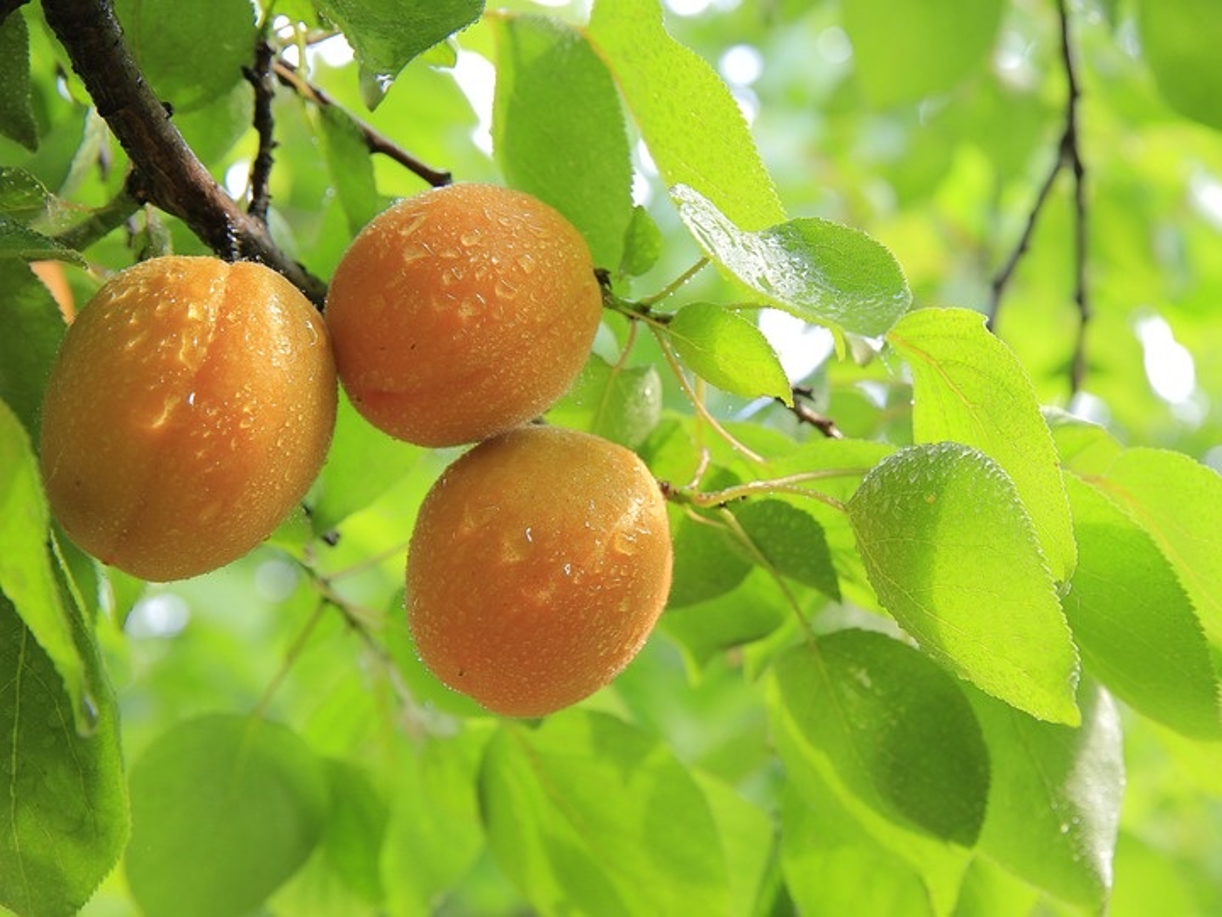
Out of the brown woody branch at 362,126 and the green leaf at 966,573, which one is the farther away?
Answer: The brown woody branch
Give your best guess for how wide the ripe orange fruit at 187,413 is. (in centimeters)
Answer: 4.6 centimeters
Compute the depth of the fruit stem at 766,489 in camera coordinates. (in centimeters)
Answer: 31.9 centimeters
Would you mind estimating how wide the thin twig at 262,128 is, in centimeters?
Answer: 0.3 centimeters
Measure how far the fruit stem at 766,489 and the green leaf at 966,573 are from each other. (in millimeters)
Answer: 55 millimeters
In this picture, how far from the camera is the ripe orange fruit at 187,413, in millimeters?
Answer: 261 millimeters
